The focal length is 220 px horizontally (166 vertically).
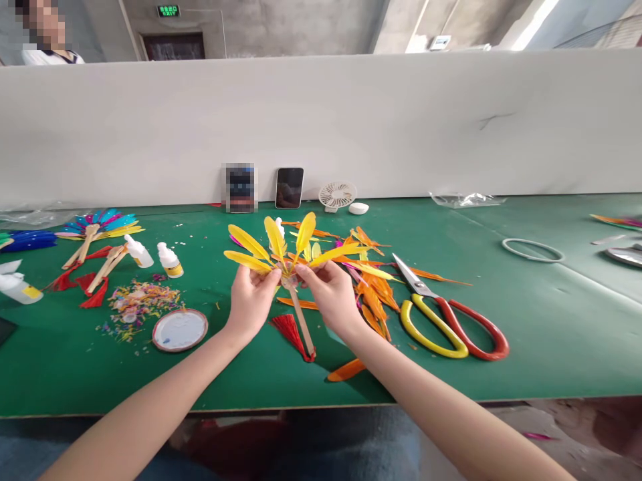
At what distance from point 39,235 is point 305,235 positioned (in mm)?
664

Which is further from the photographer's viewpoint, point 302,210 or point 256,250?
point 302,210

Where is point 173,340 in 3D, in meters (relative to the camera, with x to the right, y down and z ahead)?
(-0.191, 0.181, 0.242)

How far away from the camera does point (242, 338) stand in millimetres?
221

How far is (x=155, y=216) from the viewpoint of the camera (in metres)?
0.516

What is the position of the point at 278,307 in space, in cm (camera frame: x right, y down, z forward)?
(-6.4, 13.9, 33.3)

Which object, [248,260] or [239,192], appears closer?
[248,260]

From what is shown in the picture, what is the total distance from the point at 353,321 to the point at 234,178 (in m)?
0.527

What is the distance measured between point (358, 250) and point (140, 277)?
447mm

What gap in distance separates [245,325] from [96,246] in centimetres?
46.6

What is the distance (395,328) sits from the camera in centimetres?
35.6

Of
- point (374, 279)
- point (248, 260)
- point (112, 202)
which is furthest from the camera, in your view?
point (112, 202)

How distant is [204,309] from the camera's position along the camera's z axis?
29.9cm

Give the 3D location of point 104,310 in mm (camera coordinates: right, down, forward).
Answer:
(-333, 149, 251)

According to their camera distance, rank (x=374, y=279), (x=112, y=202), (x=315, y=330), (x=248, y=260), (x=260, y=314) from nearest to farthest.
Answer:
(x=260, y=314) → (x=248, y=260) → (x=315, y=330) → (x=374, y=279) → (x=112, y=202)

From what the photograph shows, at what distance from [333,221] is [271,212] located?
176 mm

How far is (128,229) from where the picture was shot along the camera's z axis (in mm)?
432

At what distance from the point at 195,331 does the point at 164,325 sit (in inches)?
2.05

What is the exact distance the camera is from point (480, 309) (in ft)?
1.399

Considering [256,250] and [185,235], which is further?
[185,235]

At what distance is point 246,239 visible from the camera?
28.6 centimetres

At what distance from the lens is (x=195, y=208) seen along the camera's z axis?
1.925 ft

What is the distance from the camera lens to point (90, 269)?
1.003 ft
